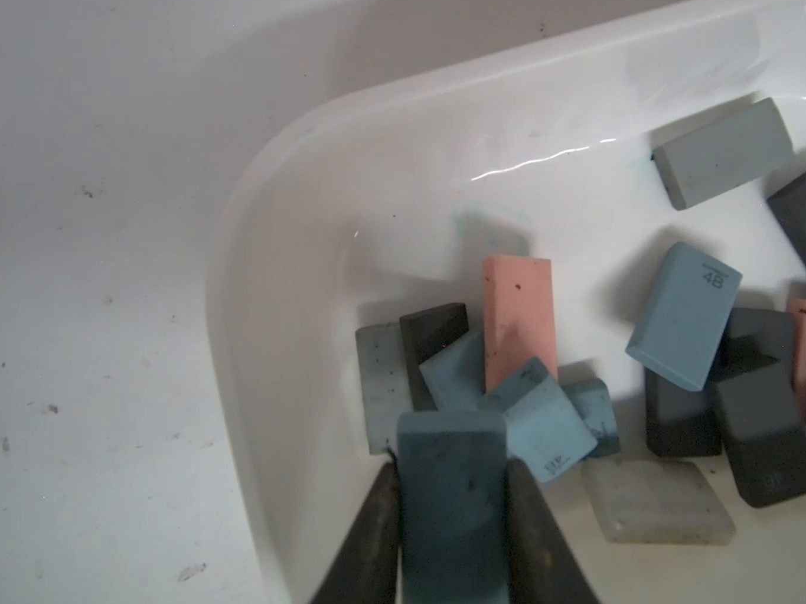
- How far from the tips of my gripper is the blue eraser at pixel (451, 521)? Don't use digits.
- fifteen millimetres
